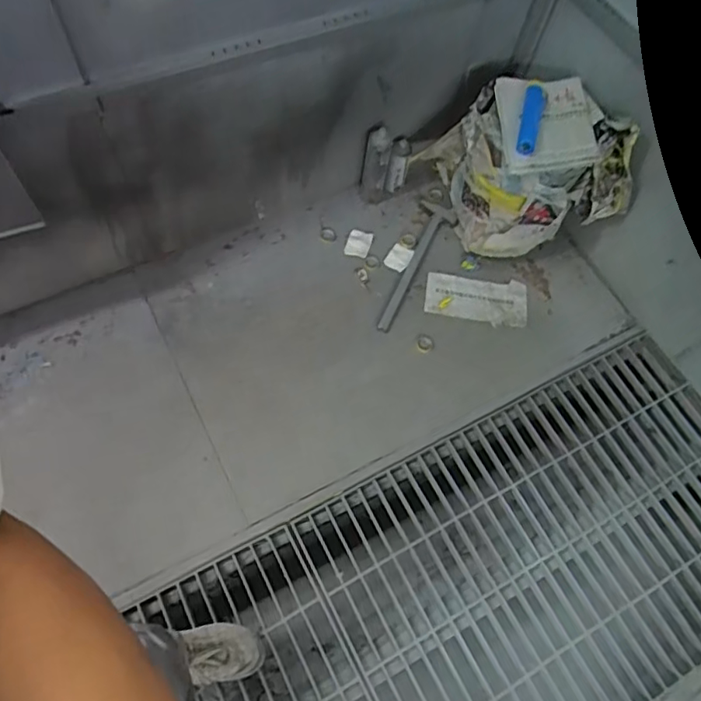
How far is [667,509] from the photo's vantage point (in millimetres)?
1453

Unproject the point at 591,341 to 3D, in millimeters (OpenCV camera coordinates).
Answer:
(675, -25, 1577)

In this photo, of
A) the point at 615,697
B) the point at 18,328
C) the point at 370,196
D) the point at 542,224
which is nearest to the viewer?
the point at 615,697

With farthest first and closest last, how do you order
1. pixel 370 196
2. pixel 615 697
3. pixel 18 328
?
pixel 370 196 → pixel 18 328 → pixel 615 697

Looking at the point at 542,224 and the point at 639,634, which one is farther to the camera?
the point at 542,224

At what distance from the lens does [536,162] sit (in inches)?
52.60

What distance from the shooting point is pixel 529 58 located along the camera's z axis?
5.422 feet

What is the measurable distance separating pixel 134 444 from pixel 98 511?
0.16m

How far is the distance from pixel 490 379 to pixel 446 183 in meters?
0.69

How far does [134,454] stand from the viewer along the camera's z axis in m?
1.32

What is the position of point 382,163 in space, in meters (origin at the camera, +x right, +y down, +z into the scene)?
(0.094, -0.545, 1.638)

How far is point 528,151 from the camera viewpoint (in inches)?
54.08

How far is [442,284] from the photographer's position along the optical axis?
1616 mm

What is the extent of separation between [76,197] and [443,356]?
95.3 cm

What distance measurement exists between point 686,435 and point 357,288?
0.96 meters

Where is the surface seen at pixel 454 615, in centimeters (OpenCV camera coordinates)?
(22.9, 58.4, 124.1)

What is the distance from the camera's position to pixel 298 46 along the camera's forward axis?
125.8 cm

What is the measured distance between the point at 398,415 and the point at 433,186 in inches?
30.70

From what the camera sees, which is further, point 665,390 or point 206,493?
point 665,390

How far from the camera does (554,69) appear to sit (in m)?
1.61

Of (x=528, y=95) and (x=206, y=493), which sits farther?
(x=528, y=95)

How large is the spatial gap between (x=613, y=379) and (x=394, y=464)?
0.70 metres

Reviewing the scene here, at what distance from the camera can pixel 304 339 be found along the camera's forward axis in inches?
59.20
